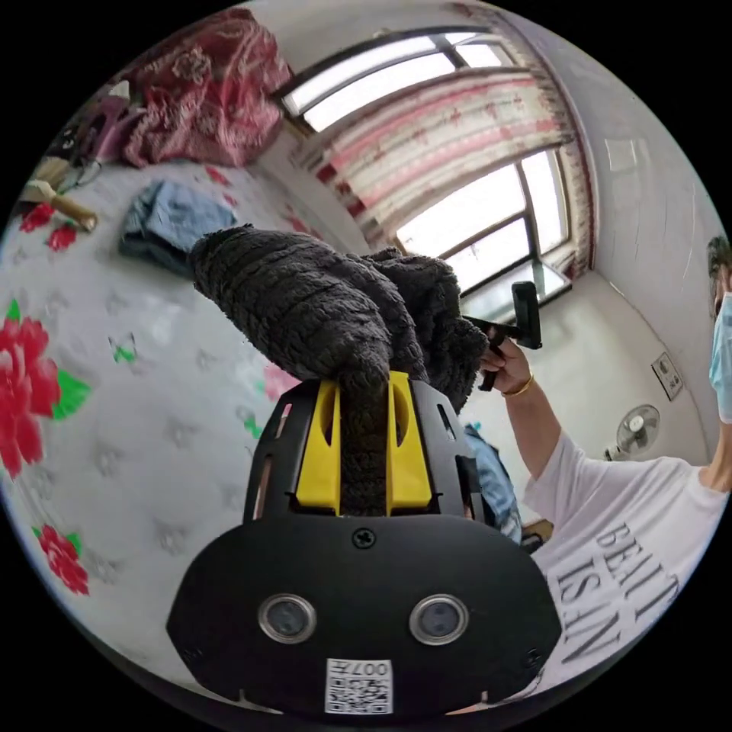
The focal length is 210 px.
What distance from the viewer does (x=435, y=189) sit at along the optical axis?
101.0 centimetres

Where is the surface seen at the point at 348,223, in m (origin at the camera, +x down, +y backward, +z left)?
(-0.920, -1.144, 0.124)

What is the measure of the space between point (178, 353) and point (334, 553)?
0.954 ft

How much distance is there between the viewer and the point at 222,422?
0.224 metres

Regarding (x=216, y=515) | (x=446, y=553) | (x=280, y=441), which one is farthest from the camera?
(x=216, y=515)

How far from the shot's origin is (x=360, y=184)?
0.971 m

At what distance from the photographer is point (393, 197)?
1046 mm

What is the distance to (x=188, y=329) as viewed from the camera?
23.1 cm

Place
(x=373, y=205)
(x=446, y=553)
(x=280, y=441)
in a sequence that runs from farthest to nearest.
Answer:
(x=373, y=205) > (x=280, y=441) > (x=446, y=553)

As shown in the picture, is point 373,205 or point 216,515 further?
point 373,205

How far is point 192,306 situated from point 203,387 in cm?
13.4

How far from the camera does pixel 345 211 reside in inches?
42.54

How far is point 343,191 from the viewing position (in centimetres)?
98.1

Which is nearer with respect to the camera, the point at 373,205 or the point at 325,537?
the point at 325,537

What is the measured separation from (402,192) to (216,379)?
140.8 centimetres

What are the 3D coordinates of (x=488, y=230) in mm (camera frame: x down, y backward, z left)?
(-1198, -1414, -1021)

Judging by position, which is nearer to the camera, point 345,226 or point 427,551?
point 427,551

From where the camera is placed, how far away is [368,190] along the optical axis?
1.001 metres

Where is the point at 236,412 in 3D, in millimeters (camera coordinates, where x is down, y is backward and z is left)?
(53, -250, 174)

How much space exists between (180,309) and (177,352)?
7.4 centimetres

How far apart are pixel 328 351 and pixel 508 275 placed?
7.856ft

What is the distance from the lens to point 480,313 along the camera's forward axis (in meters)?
2.062

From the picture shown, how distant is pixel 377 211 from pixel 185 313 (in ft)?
4.282
